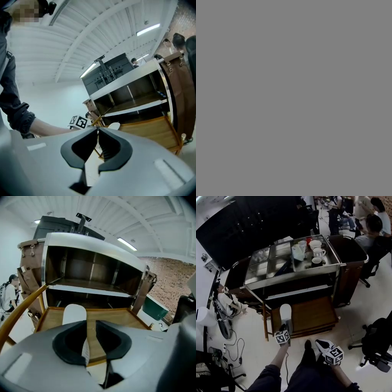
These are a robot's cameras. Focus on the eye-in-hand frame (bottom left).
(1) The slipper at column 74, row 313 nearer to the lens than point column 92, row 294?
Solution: yep
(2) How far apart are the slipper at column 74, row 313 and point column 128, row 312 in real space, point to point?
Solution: 439 millimetres
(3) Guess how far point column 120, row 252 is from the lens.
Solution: 305 millimetres
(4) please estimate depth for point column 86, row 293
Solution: 833 millimetres
